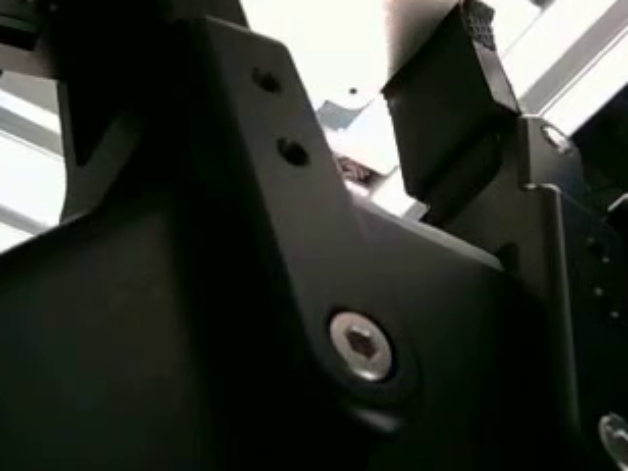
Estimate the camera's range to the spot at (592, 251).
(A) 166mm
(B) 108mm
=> (B)
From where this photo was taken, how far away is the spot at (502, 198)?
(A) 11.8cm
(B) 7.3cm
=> (A)
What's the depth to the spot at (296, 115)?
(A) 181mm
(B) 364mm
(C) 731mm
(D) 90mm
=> (D)
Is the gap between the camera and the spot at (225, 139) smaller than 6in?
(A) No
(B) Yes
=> (B)
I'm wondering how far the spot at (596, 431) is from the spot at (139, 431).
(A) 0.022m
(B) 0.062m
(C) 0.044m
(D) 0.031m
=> (C)
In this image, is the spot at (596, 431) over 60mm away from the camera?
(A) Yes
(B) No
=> (A)
